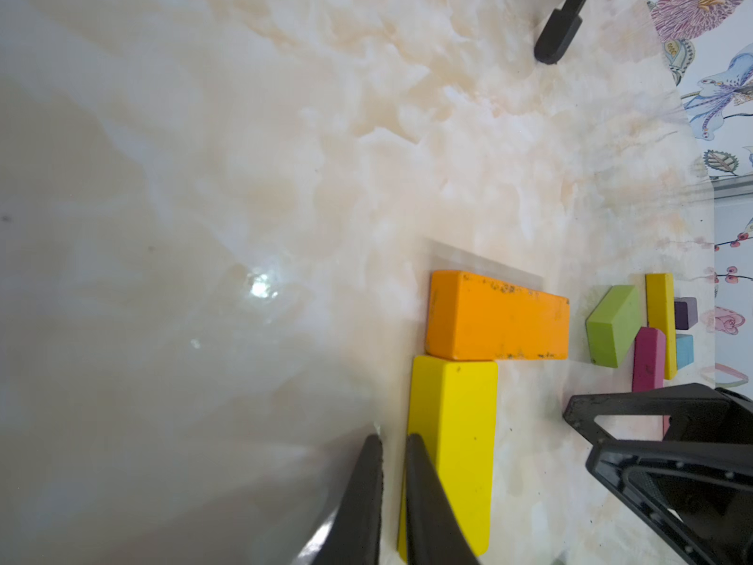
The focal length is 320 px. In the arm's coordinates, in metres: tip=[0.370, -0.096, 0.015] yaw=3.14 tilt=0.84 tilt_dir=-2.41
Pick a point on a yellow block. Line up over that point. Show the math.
Yellow block: pixel (452, 439)
Going straight down, the gripper lands at: (382, 446)
Gap right in the image ≈ 0.015 m
Gap up in the image ≈ 0.002 m
Image right, in the arm's axes = (cos(yaw), sin(yaw)) = (cos(3.14), sin(3.14)) = (-1.000, 0.002)
Image up, in the arm's axes = (-sin(yaw), cos(yaw)) = (-0.002, -1.000)
Move = gap right × image right + gap up × image up = 0.015 × (-1.000, 0.002) + 0.002 × (-0.002, -1.000) = (-0.015, -0.002) m
New position = tip + move = (0.370, -0.096) + (-0.015, -0.002) = (0.355, -0.098) m
Length of the move = √((-0.015)² + (-0.002)²) = 0.015 m
Already lined up (within 0.02 m)? 0.015 < 0.02, so yes
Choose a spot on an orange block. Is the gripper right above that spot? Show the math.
Orange block: pixel (496, 316)
Going straight down, the gripper lands at: (382, 446)
Gap right in the image ≈ 0.041 m
Gap up in the image ≈ 0.036 m
Image right, in the arm's axes = (cos(yaw), sin(yaw)) = (cos(3.14), sin(3.14)) = (-1.000, 0.002)
Image up, in the arm's axes = (-sin(yaw), cos(yaw)) = (-0.002, -1.000)
Move = gap right × image right + gap up × image up = 0.041 × (-1.000, 0.002) + 0.036 × (-0.002, -1.000) = (-0.041, -0.036) m
New position = tip + move = (0.370, -0.096) + (-0.041, -0.036) = (0.329, -0.132) m
Length of the move = √((-0.041)² + (-0.036)²) = 0.055 m
Lined up (within 0.02 m)? 0.055 ≥ 0.02, so no
